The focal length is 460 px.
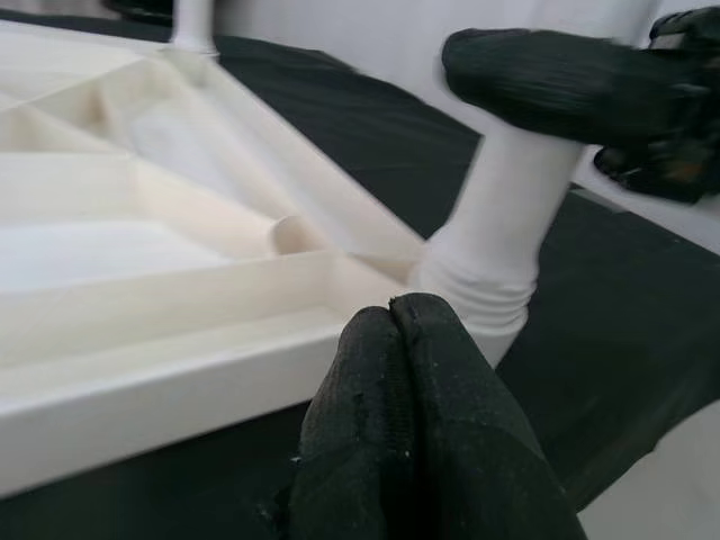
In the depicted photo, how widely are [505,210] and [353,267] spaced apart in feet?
0.26

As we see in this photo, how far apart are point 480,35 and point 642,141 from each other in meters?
0.06

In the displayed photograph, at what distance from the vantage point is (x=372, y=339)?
80mm

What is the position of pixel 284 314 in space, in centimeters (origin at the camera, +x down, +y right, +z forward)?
(2.0, -3.4, 21.4)

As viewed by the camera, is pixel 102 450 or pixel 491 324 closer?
pixel 102 450

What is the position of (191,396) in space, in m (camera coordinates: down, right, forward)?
(0.042, -0.056, 0.155)

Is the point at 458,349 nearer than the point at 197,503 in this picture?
Yes

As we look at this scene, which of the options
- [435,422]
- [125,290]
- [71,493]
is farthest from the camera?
[125,290]

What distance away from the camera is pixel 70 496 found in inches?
5.32

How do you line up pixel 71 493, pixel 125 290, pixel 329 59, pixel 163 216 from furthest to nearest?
pixel 329 59 > pixel 163 216 > pixel 125 290 > pixel 71 493

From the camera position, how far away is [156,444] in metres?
0.16

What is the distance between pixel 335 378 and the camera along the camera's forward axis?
0.07 m

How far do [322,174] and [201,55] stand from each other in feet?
1.01

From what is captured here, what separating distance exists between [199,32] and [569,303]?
18.76 inches

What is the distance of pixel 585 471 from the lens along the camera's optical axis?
207mm

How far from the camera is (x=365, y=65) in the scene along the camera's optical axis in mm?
832

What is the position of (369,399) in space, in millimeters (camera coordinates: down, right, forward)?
(18, 2, 65)

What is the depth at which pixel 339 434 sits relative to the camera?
6.2cm

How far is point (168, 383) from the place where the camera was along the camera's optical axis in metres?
0.15

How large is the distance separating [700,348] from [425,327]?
318 mm

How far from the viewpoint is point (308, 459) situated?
6.4 centimetres

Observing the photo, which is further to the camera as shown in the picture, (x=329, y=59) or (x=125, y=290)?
(x=329, y=59)
